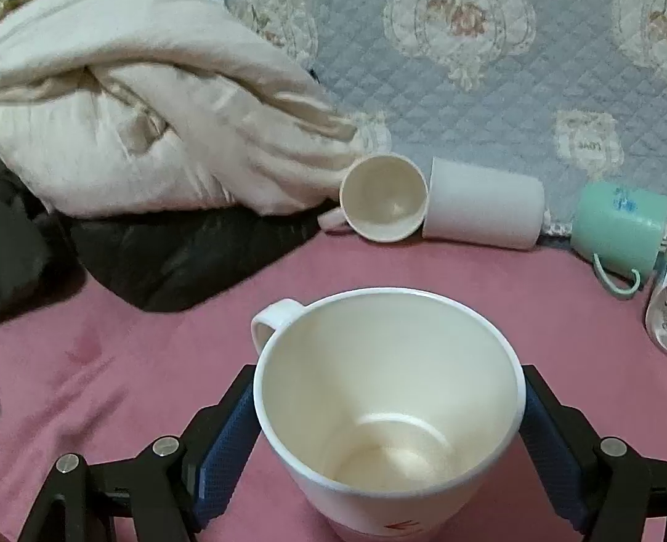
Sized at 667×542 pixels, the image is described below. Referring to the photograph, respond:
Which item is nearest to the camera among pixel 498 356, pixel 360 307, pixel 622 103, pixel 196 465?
pixel 196 465

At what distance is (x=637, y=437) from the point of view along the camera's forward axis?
0.568 feet

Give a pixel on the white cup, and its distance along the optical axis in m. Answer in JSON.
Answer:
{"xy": [387, 408], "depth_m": 0.151}

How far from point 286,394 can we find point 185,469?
0.048 metres

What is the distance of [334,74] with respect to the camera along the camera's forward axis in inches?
18.42

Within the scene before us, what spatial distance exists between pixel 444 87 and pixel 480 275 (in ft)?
0.833

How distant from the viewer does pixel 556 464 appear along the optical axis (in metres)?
0.071

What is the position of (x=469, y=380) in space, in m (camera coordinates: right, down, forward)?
(0.048, 0.040, 0.126)

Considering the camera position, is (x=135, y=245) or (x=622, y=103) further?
(x=622, y=103)

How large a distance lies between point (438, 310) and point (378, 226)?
0.239m

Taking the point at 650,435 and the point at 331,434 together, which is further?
the point at 650,435

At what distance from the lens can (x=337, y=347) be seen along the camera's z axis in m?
0.133

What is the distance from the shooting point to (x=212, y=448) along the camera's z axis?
0.259 feet

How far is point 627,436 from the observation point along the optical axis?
176mm

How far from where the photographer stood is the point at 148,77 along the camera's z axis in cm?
27.3

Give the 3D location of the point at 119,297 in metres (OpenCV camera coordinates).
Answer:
(-0.220, 0.026, 0.342)

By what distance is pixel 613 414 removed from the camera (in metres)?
0.192

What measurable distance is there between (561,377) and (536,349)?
0.030 m
